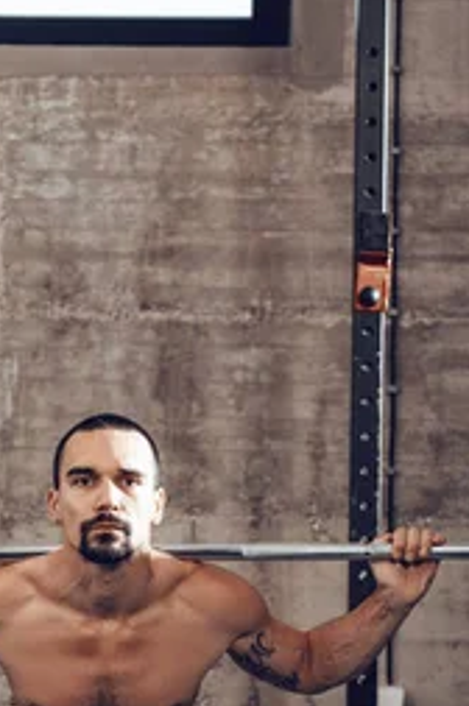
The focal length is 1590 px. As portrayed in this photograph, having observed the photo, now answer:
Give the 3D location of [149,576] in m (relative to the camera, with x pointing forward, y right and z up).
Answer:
(2.94, -0.16, -0.42)

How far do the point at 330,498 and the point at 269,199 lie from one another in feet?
2.57

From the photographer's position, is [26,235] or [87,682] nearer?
[87,682]

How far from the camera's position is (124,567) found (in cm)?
291

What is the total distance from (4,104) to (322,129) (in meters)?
0.82

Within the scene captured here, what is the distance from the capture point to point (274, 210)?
417 cm

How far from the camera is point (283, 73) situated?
4.19 meters

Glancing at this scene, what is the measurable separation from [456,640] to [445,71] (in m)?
1.46

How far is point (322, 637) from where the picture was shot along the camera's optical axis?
298 cm

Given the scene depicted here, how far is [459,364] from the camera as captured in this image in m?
4.16

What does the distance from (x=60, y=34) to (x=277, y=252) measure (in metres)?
0.79

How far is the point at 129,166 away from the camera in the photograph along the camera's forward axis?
4151 mm

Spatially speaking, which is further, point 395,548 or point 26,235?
point 26,235

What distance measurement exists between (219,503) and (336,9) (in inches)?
51.0

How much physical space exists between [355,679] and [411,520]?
3.42ft

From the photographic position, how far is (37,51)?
13.6 ft

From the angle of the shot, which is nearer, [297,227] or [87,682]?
[87,682]

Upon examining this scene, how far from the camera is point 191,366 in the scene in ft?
13.5

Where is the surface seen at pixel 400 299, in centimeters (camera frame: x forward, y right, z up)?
(416, 42, 13)

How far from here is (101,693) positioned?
2879mm

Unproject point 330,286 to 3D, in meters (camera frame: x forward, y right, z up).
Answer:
(4.17, 0.25, 0.17)
